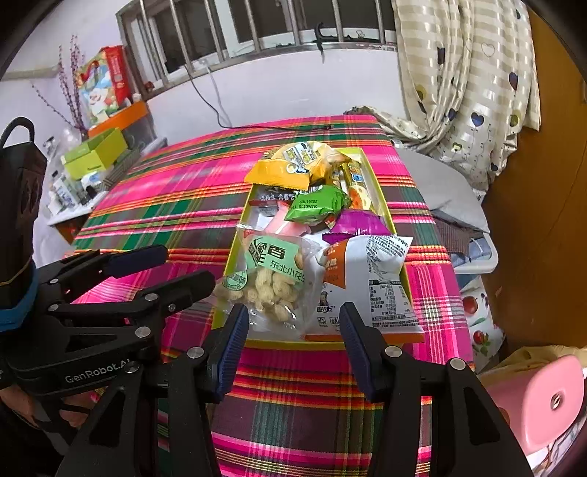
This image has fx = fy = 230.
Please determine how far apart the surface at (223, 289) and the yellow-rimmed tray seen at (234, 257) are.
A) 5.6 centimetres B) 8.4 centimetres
A
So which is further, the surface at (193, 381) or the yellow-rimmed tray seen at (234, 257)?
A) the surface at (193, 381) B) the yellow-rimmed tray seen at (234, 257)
B
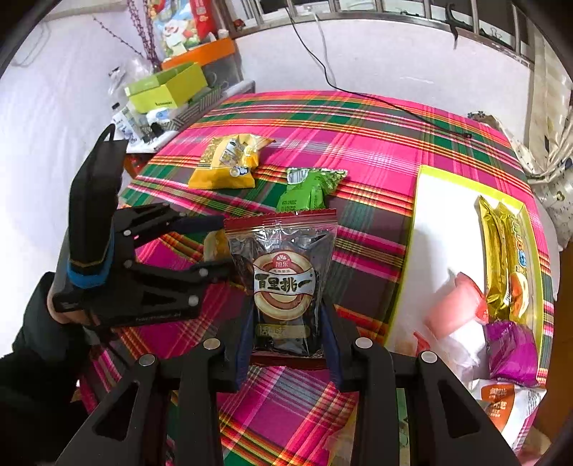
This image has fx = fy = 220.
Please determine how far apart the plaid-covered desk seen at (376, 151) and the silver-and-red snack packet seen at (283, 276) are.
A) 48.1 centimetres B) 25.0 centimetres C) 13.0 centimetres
B
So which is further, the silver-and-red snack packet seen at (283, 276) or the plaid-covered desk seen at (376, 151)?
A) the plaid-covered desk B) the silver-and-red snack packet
A
